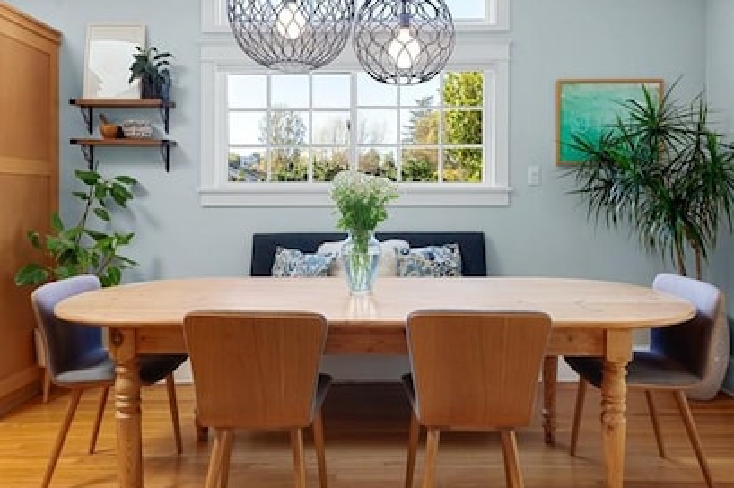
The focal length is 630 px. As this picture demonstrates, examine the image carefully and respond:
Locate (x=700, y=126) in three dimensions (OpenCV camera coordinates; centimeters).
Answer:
(177, -63, 336)

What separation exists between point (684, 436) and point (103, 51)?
380cm

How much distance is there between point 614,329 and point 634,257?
2.17 meters

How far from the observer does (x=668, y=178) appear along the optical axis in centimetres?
344

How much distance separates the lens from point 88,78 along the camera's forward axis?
3.78 meters

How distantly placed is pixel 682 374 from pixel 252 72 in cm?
291

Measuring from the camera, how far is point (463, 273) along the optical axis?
3.82 metres

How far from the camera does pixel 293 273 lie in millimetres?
3583

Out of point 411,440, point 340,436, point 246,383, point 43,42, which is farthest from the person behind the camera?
point 43,42

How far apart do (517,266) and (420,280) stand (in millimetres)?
1363

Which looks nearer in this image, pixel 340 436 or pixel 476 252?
pixel 340 436

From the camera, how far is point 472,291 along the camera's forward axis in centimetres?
250

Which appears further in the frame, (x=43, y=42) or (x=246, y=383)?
(x=43, y=42)

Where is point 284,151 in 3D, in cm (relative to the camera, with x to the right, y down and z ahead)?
(-53, -60, 404)

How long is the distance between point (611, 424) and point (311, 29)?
5.47 feet

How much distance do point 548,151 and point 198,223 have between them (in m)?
2.23

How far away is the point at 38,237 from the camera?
136 inches

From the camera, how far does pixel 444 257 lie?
3.72 metres

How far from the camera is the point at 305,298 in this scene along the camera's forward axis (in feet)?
7.67

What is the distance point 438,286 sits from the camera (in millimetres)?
2650

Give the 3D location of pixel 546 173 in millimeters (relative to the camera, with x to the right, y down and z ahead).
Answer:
(1115, -446, 3944)

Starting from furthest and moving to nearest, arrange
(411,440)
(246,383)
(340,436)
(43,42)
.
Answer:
(43,42) > (340,436) > (411,440) > (246,383)

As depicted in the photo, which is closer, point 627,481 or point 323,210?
point 627,481
